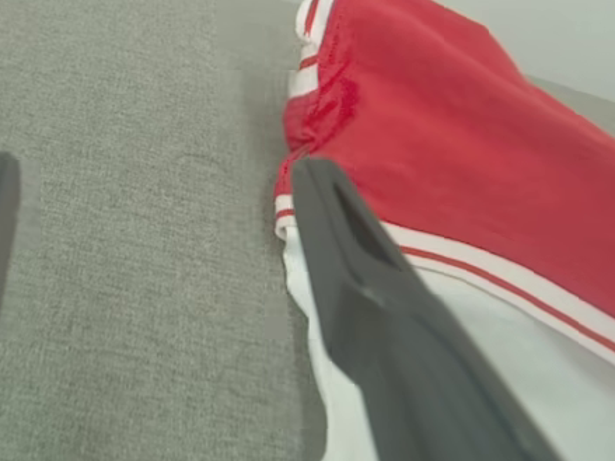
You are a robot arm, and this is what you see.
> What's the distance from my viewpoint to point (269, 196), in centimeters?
28.2
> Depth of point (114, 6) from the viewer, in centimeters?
35.3
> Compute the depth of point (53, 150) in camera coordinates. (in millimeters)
248
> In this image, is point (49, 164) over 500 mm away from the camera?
no
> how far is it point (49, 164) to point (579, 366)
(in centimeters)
19.6
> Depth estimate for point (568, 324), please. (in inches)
10.3
